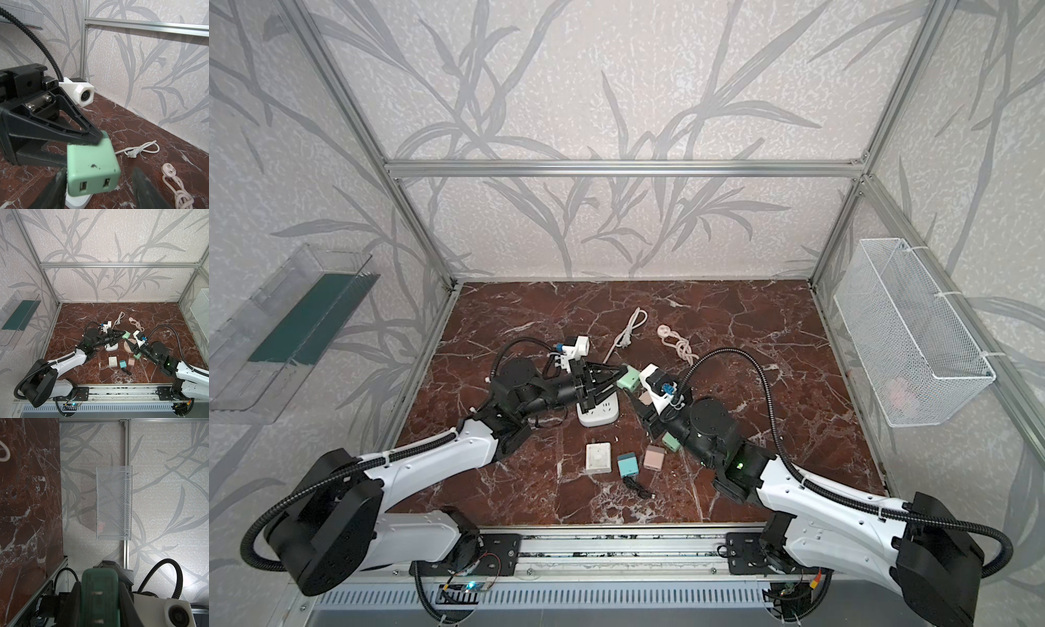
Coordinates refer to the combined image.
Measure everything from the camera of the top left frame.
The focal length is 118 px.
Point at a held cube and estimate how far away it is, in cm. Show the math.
Pixel: (92, 170)
Edge pixels: (67, 167), (116, 159)
Apparent size = √((116 − 67)² + (167 − 159)²) = 50 px
True size ≈ 3.9 cm
Depth = focal length × true size / apparent size = 118 × 3.9 / 50 = 9.2 cm
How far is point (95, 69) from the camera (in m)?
0.81
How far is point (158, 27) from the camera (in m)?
0.47
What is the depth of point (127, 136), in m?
0.49
